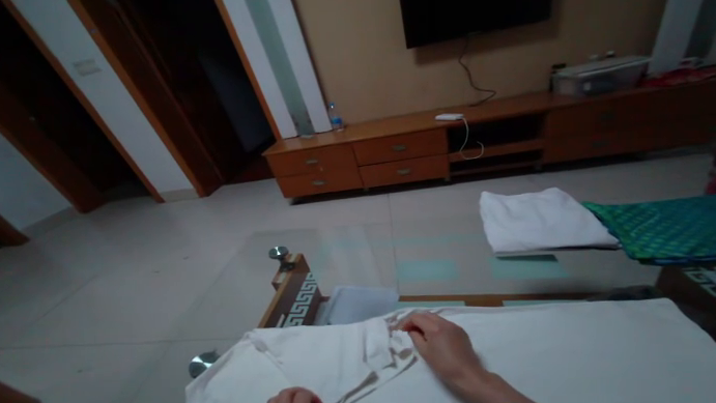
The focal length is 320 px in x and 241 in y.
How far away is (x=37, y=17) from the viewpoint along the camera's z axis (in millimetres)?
1841

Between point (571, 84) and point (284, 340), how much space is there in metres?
2.091

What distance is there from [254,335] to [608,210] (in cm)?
77.6

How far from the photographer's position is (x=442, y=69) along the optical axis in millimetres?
1996

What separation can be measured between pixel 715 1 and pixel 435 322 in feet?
7.782

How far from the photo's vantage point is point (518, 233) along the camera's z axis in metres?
0.652

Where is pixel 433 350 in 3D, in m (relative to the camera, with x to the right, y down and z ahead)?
(0.092, 0.245, 0.391)

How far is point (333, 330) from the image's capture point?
51.4 cm

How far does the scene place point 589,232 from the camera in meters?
0.607

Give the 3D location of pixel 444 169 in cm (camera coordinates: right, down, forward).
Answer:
(48.7, -23.6, 189.4)

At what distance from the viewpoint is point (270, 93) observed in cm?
200.3

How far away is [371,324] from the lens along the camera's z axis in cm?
50.5

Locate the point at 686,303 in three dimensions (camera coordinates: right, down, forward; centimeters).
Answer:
(69.7, 29.0, 70.9)

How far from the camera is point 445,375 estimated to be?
36.5 cm

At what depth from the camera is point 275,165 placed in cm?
191.4

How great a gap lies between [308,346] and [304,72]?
1.999m
